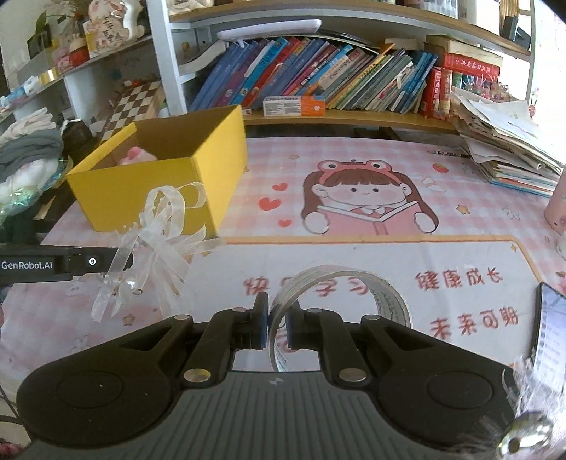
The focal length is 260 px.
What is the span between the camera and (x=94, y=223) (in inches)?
14.76

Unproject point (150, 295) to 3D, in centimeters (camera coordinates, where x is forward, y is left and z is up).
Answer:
(28.8, 14.8, -7.2)

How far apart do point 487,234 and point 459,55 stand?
1.702 feet

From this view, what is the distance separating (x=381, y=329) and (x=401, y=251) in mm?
266

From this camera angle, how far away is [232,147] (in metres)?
0.402

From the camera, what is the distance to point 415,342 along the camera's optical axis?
0.224ft

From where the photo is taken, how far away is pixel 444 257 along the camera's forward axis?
0.961 feet

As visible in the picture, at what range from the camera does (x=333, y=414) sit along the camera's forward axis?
4.3cm

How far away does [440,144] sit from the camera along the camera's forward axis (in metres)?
0.575

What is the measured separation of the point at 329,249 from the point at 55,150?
67.2 cm

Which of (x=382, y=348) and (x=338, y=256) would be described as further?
(x=338, y=256)

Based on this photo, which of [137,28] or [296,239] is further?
[137,28]

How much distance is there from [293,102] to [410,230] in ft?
1.342

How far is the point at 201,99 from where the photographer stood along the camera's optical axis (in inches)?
24.52

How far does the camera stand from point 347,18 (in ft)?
1.738

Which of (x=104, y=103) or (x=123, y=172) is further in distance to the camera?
(x=104, y=103)

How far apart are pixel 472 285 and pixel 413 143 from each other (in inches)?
16.12

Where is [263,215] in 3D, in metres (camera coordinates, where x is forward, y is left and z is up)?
(0.381, 0.016, 0.030)

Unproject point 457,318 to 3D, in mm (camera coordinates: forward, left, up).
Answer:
(229, -202, -91)

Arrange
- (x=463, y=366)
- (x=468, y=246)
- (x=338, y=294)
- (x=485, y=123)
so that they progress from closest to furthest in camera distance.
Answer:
(x=463, y=366) → (x=338, y=294) → (x=468, y=246) → (x=485, y=123)

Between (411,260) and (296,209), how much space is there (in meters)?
0.178

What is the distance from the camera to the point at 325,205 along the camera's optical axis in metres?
0.387

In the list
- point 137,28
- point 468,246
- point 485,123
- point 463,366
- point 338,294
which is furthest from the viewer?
point 137,28
